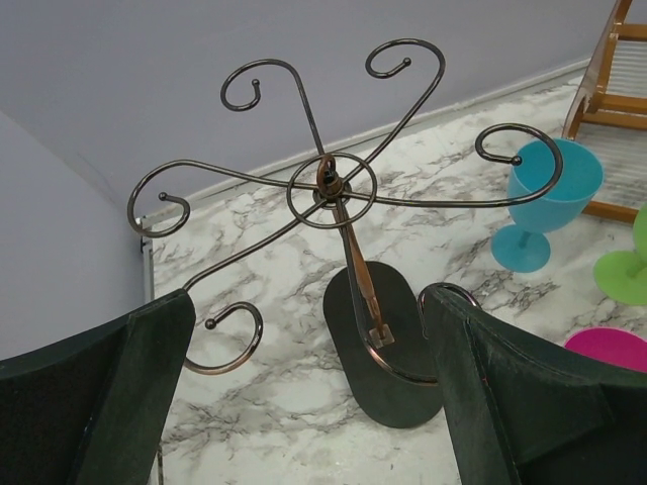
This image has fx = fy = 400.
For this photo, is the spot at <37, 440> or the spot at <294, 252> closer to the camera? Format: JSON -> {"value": "spot at <37, 440>"}
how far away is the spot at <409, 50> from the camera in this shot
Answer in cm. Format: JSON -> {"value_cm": 59.5}
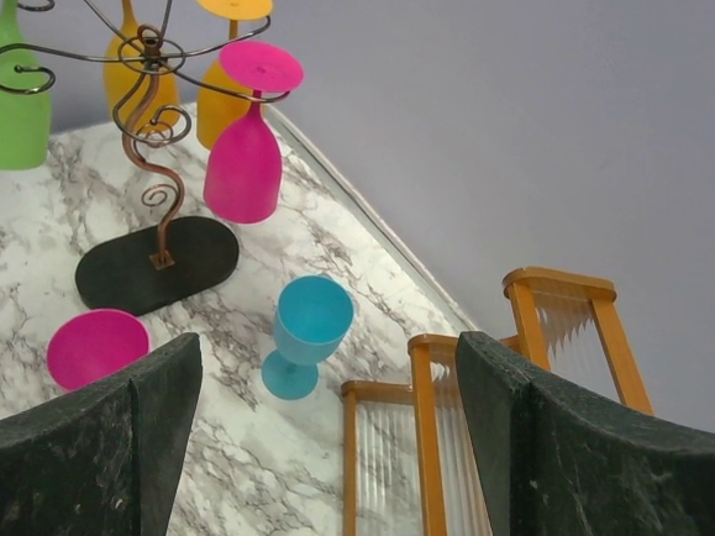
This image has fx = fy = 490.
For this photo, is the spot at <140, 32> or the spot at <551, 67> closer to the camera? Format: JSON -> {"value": "spot at <140, 32>"}
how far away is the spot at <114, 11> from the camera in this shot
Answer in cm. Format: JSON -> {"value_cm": 73.1}
